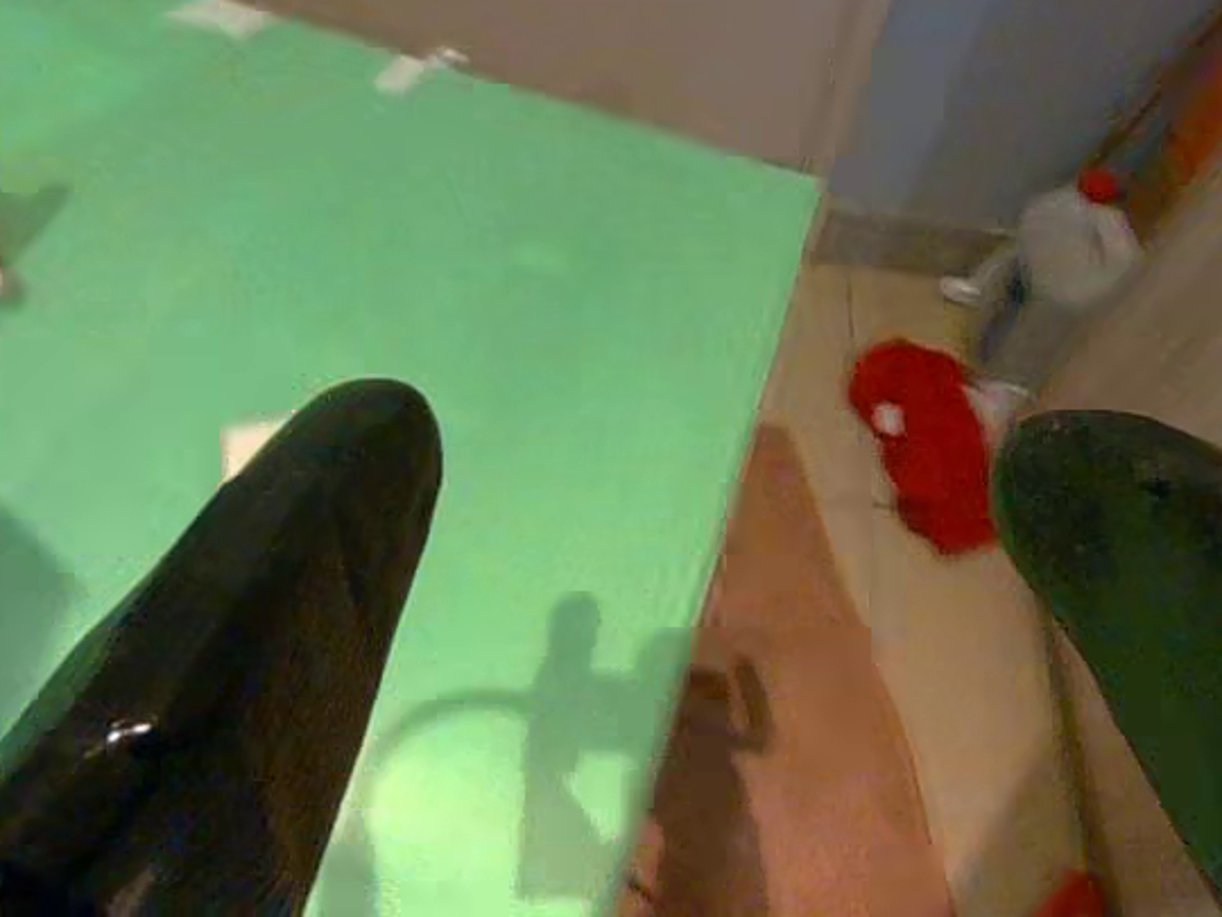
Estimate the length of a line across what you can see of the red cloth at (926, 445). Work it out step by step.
True span ≈ 11.5 cm
Edges: (880, 465), (980, 423)
Span in the image = sqrt((980 - 880)^2 + (465 - 423)^2) = 108 px
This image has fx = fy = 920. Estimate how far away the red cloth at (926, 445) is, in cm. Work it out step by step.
Depth = focal length * true span / span in the image = 920 * 11.5 / 108 = 98.0 cm
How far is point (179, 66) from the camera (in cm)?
48.5
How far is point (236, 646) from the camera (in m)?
0.06
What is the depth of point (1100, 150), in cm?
99.1
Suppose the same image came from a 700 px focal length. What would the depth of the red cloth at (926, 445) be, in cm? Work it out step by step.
Depth = focal length * true span / span in the image = 700 * 11.5 / 108 = 74.5 cm
